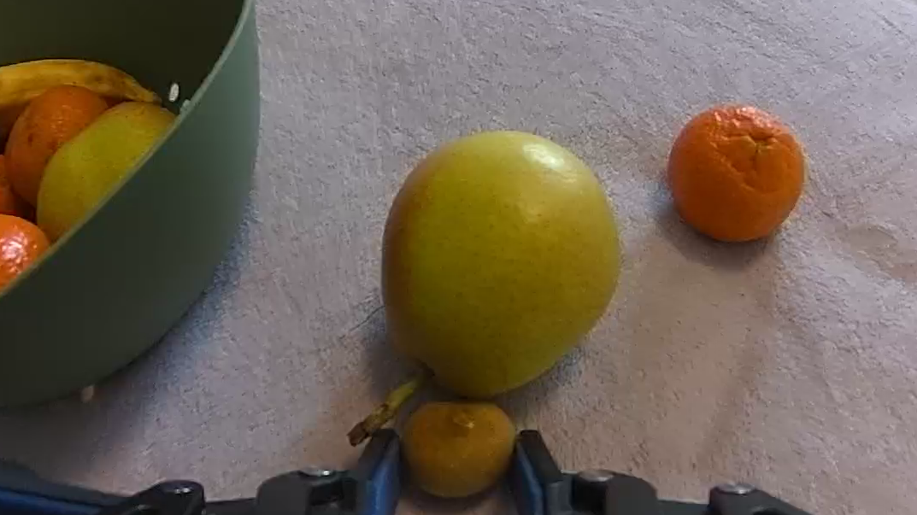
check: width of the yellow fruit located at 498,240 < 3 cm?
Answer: No.
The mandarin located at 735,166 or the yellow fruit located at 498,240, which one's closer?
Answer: The yellow fruit.
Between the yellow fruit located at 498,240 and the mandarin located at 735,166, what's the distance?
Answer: 0.086 m.
